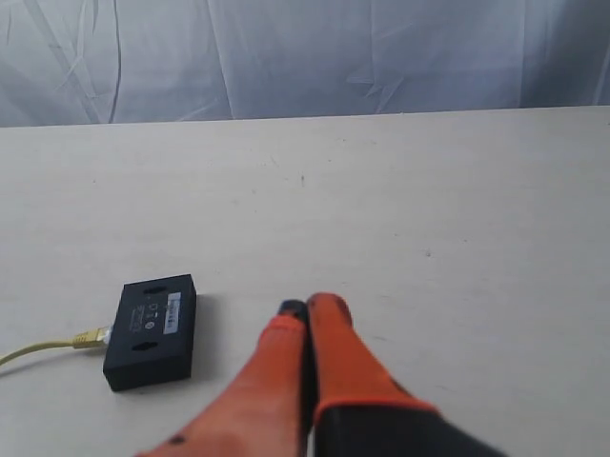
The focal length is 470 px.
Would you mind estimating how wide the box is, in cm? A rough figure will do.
6 cm
